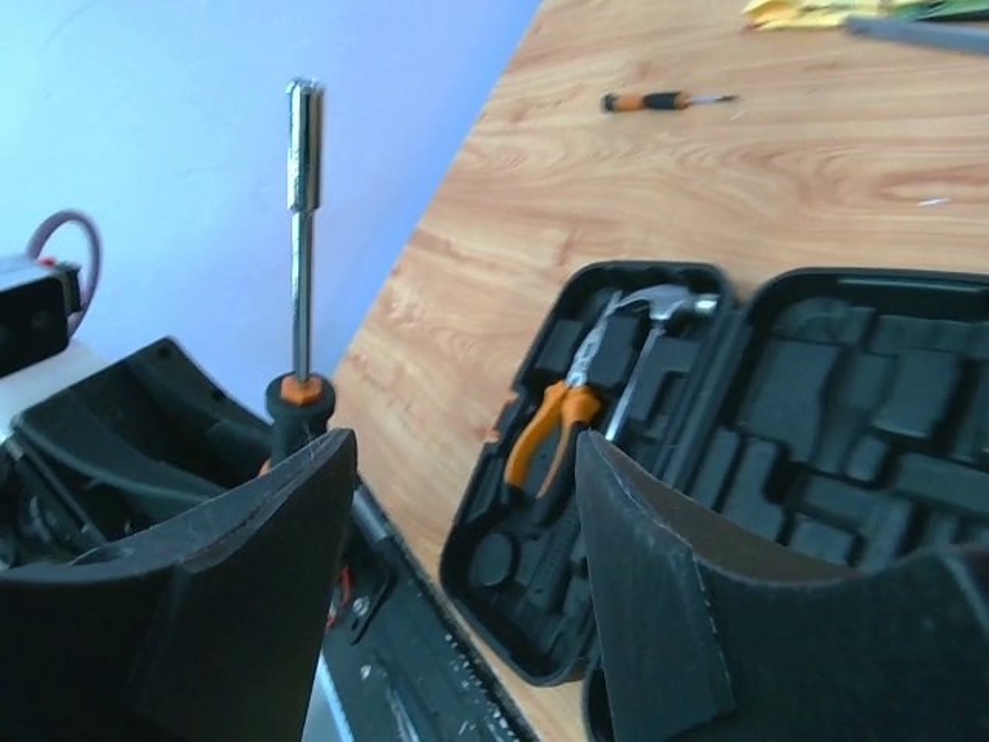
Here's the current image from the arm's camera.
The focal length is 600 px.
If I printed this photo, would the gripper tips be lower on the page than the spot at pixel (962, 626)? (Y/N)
N
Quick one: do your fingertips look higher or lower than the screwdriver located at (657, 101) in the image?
lower
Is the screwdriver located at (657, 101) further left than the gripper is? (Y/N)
N
